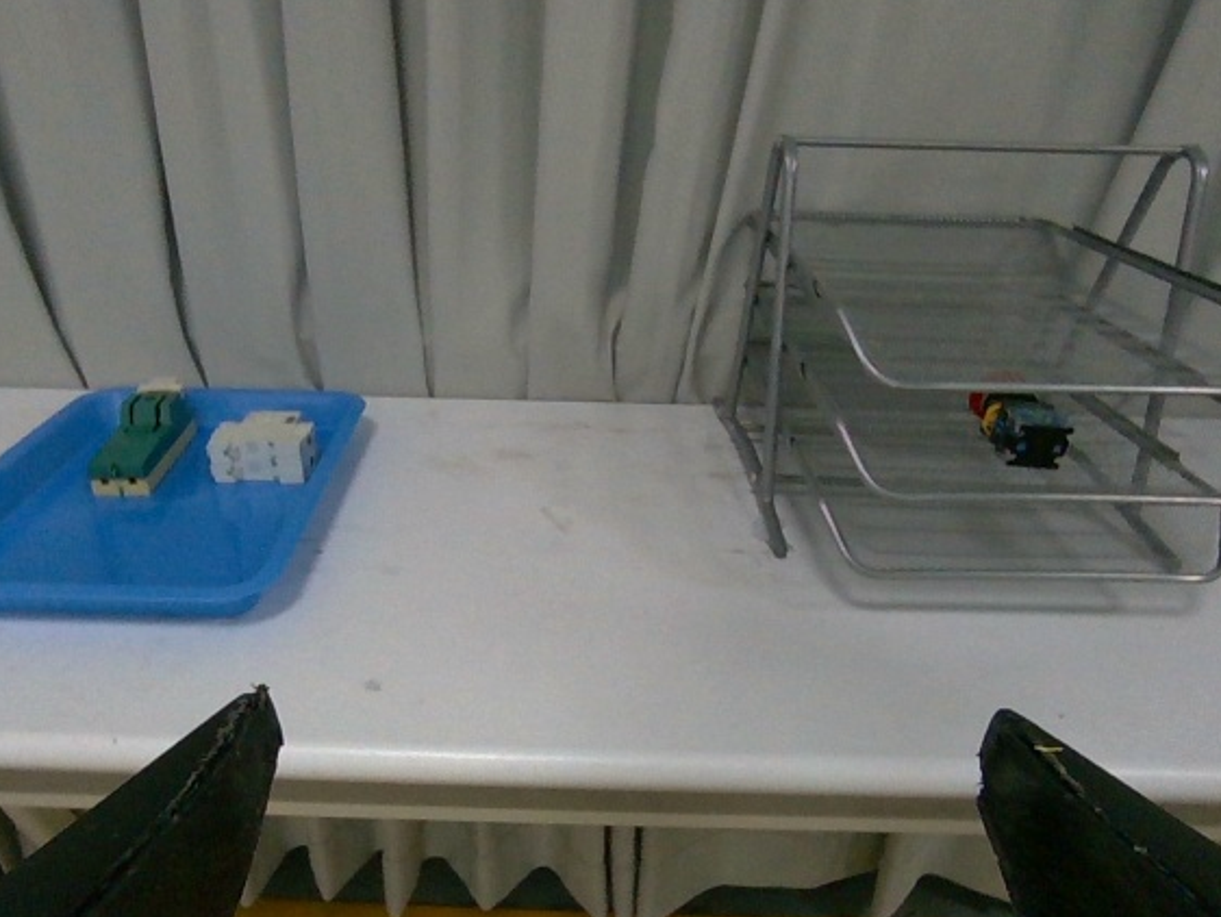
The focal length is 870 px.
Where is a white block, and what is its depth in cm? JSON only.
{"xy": [261, 446], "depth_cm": 67.8}
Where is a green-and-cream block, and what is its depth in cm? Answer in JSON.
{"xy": [137, 442], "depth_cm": 69.1}
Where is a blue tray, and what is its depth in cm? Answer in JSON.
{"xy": [42, 557], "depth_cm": 60.6}
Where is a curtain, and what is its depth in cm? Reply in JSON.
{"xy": [387, 179], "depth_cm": 71.9}
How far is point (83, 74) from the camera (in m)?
0.686
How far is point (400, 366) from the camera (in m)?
0.827
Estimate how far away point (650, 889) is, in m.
1.091
